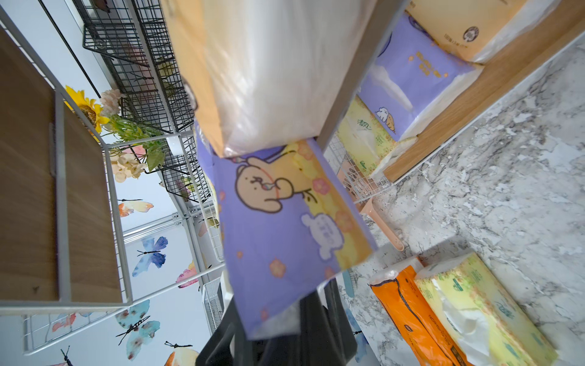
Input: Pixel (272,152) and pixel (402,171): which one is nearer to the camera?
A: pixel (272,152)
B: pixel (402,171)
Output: A
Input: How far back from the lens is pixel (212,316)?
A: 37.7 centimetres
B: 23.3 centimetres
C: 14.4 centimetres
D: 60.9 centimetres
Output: D
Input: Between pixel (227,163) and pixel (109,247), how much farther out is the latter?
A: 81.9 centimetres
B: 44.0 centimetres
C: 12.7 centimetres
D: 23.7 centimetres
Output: C
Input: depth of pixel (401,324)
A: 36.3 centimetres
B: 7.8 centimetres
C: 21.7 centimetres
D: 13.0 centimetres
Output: A
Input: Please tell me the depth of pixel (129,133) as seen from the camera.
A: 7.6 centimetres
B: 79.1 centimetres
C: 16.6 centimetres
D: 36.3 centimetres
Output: D
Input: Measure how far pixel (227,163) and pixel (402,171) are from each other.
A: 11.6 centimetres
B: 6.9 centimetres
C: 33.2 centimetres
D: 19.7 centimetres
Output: C
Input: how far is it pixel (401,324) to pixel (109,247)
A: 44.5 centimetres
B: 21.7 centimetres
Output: A
